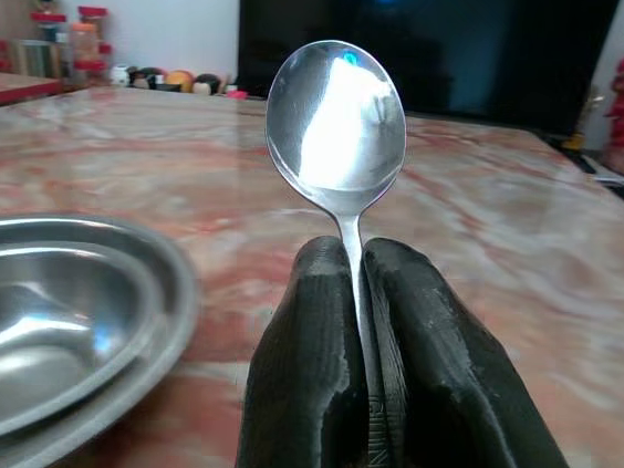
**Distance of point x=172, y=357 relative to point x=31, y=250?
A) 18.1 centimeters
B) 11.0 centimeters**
B) 11.0 centimeters

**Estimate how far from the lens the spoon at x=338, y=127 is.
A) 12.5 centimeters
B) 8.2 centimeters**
A) 12.5 centimeters

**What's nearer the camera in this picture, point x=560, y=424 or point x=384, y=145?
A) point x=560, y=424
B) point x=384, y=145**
B) point x=384, y=145

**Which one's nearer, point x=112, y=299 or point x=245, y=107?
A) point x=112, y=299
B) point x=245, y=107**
A) point x=112, y=299

